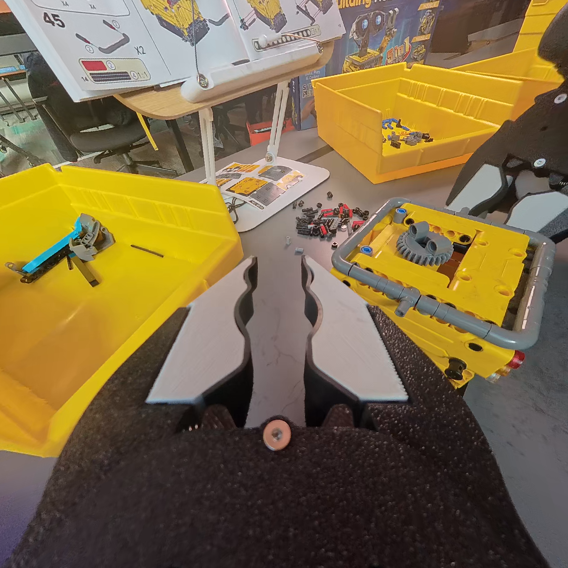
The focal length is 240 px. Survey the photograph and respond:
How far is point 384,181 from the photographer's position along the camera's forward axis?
387 mm

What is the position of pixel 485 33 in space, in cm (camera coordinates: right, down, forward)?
(68.2, -84.5, 80.5)

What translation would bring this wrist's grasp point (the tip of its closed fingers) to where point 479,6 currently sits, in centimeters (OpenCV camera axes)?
(62.2, -86.7, 60.6)

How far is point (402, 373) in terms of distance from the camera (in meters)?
0.07

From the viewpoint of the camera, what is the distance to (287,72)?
1.007ft

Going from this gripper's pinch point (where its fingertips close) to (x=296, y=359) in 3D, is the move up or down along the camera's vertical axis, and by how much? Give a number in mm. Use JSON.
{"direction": "down", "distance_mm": 81}

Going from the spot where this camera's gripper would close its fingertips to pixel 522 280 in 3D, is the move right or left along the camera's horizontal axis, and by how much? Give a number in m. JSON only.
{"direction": "right", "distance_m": 0.121}

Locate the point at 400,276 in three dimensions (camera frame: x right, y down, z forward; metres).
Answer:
(0.060, -0.004, 0.123)

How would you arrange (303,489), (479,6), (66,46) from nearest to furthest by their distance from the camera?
(303,489)
(66,46)
(479,6)

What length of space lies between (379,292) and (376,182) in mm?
323

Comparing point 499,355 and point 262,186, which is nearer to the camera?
point 499,355

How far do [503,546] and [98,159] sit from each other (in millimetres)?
2534

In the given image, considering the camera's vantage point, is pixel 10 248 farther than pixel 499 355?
Yes

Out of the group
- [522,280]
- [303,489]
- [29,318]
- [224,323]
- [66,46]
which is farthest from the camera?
[29,318]

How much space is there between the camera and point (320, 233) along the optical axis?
1.039 ft

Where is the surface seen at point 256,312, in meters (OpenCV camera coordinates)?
(-0.029, 0.030, 0.246)

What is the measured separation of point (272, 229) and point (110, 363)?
0.24 metres

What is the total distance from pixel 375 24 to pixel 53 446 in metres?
0.79

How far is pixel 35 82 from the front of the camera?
1.52 metres

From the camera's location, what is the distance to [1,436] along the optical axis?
117mm

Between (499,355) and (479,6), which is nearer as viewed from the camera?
(499,355)

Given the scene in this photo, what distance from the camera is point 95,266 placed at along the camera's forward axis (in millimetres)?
314

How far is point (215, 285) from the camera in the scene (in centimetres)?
10.8

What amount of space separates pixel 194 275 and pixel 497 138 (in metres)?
0.28

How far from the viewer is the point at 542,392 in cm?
17.2

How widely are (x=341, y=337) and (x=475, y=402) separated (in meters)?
0.16

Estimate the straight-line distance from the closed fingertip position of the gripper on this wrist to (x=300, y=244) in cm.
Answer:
16.3
